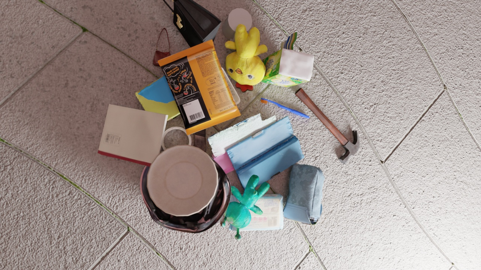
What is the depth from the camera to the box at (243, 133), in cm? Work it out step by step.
Edges: (275, 115), (226, 173)
True size across the line of sight ~ 23.5 cm
Size in the image = sqrt((275 - 226)**2 + (173 - 115)**2) = 76 px
Focal length ~ 340 px
Depth = focal length * true size / size in the image = 340 * 23.5 / 76 = 105.1 cm
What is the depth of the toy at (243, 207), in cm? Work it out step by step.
Edges: (254, 174), (237, 239)
True size across the line of sight ~ 20.1 cm
Size in the image = sqrt((254 - 237)**2 + (239 - 174)**2) = 67 px
Depth = focal length * true size / size in the image = 340 * 20.1 / 67 = 102.0 cm
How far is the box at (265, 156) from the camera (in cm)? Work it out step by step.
Edges: (236, 172), (297, 138)
True size across the line of sight ~ 22.3 cm
Size in the image = sqrt((297 - 236)**2 + (172 - 138)**2) = 70 px
Depth = focal length * true size / size in the image = 340 * 22.3 / 70 = 108.3 cm
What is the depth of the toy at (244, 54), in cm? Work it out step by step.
Edges: (242, 23), (243, 91)
True size across the line of sight ~ 20.7 cm
Size in the image = sqrt((243 - 242)**2 + (91 - 23)**2) = 68 px
Depth = focal length * true size / size in the image = 340 * 20.7 / 68 = 103.5 cm
